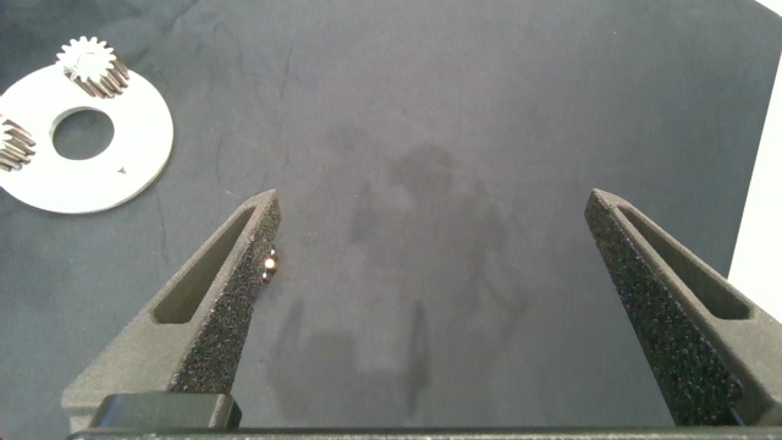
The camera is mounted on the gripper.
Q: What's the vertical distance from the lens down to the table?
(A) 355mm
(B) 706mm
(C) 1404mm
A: A
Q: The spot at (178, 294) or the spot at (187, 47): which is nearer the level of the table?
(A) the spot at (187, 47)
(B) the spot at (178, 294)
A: A
